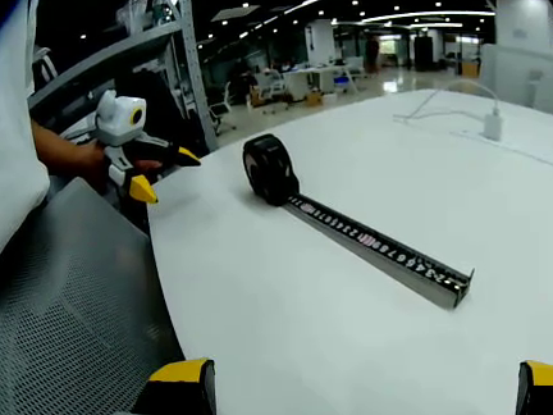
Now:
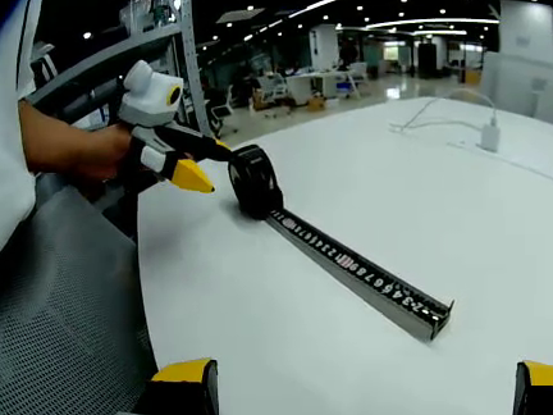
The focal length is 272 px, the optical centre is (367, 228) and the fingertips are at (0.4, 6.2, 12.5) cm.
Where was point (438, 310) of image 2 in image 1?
[459, 280]
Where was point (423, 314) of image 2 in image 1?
[445, 284]
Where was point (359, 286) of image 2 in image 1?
[382, 262]
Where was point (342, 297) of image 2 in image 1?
[364, 274]
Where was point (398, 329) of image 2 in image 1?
[422, 300]
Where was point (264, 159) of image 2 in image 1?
[280, 147]
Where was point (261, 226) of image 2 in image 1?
[279, 211]
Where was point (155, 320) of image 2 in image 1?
[176, 309]
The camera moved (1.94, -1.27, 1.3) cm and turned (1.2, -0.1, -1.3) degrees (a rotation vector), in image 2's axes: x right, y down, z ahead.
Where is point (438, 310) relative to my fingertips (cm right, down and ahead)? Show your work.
Match in image 1: (459, 280)
Lens distortion: small
Without the rotation = (459, 280) rotated by (-1.2, 0.1, 1.3) degrees = (459, 288)
Disparity in y = 288 - 310 = -22 px
Pixels from centre = 288 - 228 = 60 px
Depth = (focal length · move down - pixels from centre · move ahead) / disparity = (272 · (-1.27) - 60 · 1.3) / (-22) = (-345.44 - 78) / (-22) = -423.44 / (-22) = 19.2 cm
Right of the camera ≈ 5.3 cm
Down from the camera ≈ 6.1 cm
Offset = (right, down, depth) - fingertips = (5.3, 6.1, 19.2) - (0.4, 6.2, 12.5) = (4.9, -0.1, 6.7) cm
If I closed now, would that point be between the fingertips? no
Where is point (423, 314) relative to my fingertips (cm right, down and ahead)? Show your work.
Match in image 1: (445, 284)
Lens distortion: too large to triangulate
Estimated depth ≈ 18.5 cm
Right of the camera ≈ 4.0 cm
Down from the camera ≈ 6.1 cm
Offset = (right, down, depth) - fingertips = (4.0, 6.1, 18.5) - (0.4, 6.2, 12.5) = (3.6, -0.1, 6.0) cm
If I closed now, would that point be between the fingertips? no
